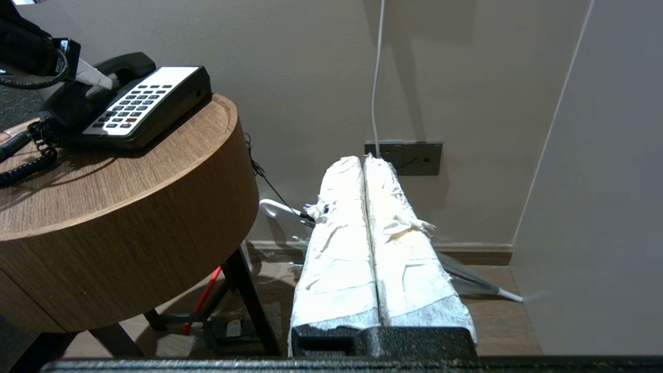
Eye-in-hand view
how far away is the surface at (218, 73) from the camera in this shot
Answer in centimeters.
The depth of the surface at (218, 73) is 71.4 centimetres.
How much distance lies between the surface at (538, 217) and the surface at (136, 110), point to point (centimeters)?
Measured in 3D, the distance from the surface at (538, 217) to the surface at (136, 110) is 82.7 centimetres.
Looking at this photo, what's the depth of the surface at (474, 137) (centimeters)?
The camera depth at the surface at (474, 137) is 74.1 centimetres.
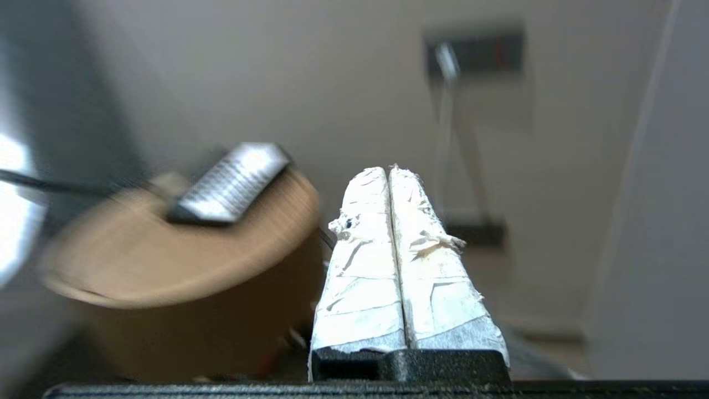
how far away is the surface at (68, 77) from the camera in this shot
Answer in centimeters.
The depth of the surface at (68, 77) is 75.0 centimetres.
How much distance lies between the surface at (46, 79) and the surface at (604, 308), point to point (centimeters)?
Measured in 3D, the distance from the surface at (46, 79) to the surface at (604, 308) is 129.5 centimetres.
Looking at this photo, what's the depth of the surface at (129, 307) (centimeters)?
The camera depth at the surface at (129, 307) is 42.6 centimetres.
